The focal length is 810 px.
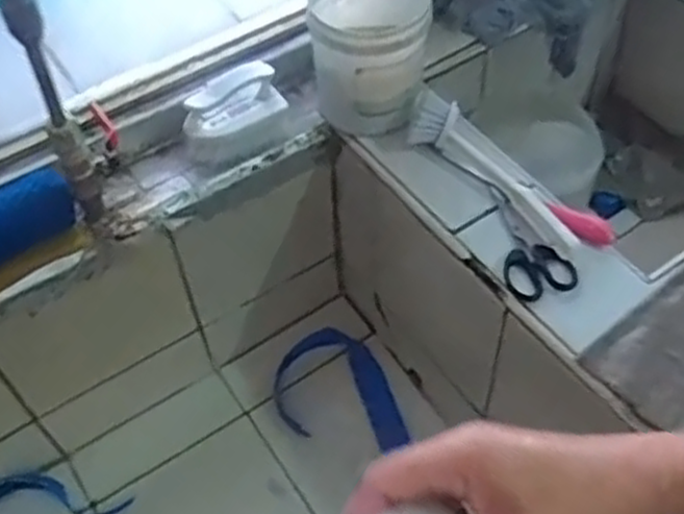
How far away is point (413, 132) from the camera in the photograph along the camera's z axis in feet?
2.541

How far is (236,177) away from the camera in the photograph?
78.7 centimetres

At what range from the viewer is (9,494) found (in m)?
0.892

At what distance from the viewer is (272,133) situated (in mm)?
792

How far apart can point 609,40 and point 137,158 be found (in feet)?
1.893

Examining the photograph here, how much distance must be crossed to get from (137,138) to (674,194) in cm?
62.4

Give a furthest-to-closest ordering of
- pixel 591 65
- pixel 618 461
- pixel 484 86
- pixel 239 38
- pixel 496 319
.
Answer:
pixel 591 65
pixel 484 86
pixel 239 38
pixel 496 319
pixel 618 461

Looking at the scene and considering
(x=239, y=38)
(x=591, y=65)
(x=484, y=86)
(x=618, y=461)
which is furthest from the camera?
(x=591, y=65)

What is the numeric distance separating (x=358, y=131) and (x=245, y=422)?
0.380 meters

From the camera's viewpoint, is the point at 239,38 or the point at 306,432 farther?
the point at 306,432

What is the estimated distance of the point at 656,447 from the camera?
373 mm

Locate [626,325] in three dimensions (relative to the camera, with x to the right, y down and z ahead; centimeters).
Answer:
(23.1, 5.6, 65.3)

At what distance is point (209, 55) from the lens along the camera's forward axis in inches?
31.08

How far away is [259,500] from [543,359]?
1.289 feet

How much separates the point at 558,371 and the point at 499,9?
0.420 metres

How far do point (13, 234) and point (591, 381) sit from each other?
0.502m

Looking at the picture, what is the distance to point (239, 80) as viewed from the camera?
74.9 cm

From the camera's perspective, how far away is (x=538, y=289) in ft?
2.234

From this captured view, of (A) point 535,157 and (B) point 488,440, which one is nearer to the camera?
(B) point 488,440

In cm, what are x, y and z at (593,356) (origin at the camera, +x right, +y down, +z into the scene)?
(20.0, 7.8, 63.7)

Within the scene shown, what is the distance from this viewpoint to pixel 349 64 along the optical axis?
73.0 cm

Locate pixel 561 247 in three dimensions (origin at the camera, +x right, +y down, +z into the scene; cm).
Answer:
(18.9, -0.8, 69.2)

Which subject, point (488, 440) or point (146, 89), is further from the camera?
point (146, 89)
